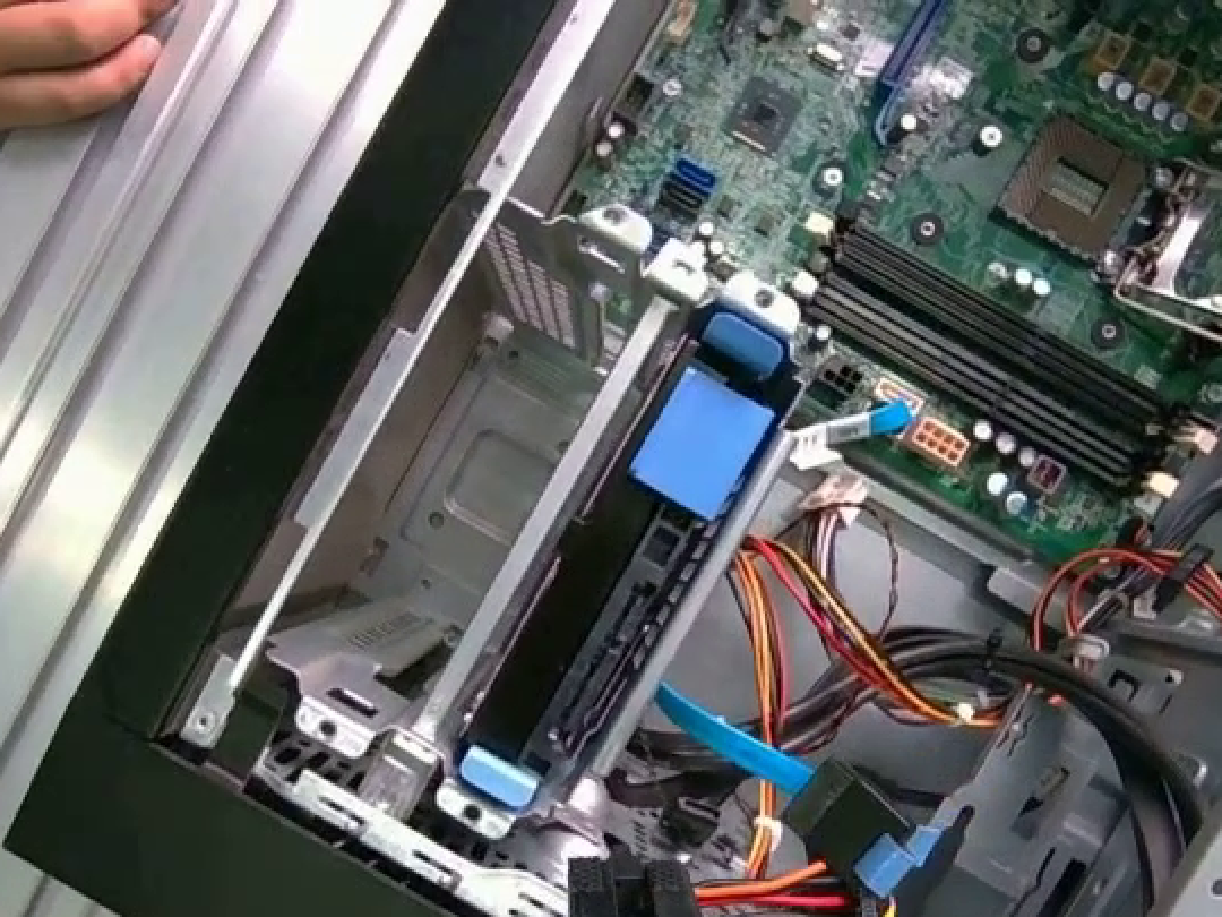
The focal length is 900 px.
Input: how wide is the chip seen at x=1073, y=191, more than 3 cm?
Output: yes
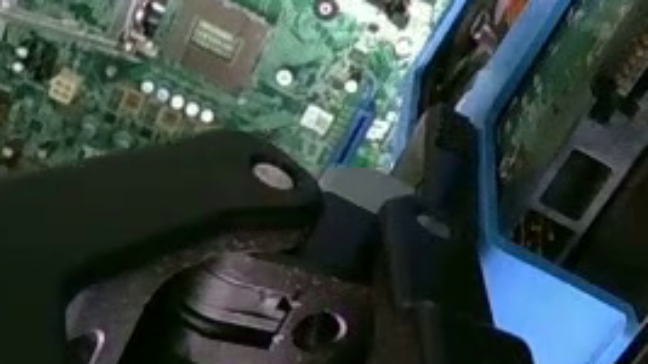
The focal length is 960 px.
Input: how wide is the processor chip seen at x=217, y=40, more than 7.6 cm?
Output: no
